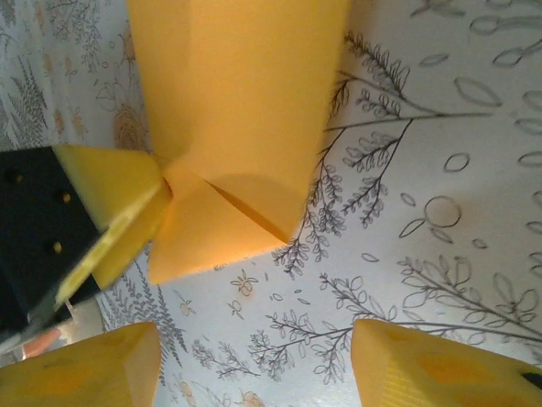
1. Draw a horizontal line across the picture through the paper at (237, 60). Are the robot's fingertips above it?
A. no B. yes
A
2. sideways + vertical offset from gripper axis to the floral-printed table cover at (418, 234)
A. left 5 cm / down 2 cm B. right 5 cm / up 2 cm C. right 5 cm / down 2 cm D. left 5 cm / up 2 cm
B
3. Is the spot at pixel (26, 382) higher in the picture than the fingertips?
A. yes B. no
B
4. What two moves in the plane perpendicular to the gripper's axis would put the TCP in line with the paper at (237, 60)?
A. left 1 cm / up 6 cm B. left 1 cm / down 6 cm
A
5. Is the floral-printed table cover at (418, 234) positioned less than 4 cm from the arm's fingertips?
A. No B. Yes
A
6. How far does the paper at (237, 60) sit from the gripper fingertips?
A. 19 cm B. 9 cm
B
